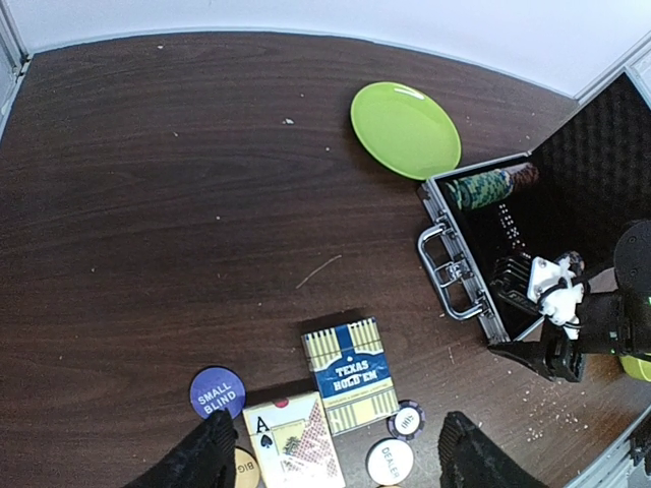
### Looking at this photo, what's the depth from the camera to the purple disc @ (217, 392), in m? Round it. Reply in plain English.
The purple disc @ (217, 392) is at a depth of 0.26 metres.

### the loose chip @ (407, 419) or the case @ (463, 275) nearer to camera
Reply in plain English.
Between the loose chip @ (407, 419) and the case @ (463, 275), the lens is nearest to the loose chip.

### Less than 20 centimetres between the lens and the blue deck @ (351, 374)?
no

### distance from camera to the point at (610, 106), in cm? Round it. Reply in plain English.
Measured from the camera, the point at (610, 106) is 28 centimetres away.

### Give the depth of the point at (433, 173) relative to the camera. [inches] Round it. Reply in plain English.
The range from the camera to the point at (433, 173) is 15 inches.

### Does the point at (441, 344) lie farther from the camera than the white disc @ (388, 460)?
yes

